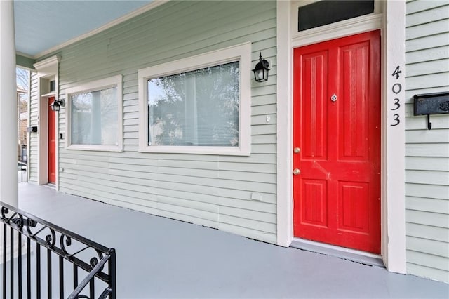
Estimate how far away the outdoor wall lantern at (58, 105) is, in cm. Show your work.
Edges: (50, 105), (64, 105)
Physical size ≈ 29.7 cm
Size in the image = 64 - 50 = 14 px
Focal length ≈ 230 px
Distance = focal length × physical size / size in the image = 230 × 29.7 / 14 = 487.9 cm
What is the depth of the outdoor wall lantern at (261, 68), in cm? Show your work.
Edges: (261, 52), (255, 80)
Physical size ≈ 31.1 cm
Size in the image = √((261 - 255)² + (80 - 52)²) = 29 px
Distance = focal length × physical size / size in the image = 230 × 31.1 / 29 = 246.7 cm
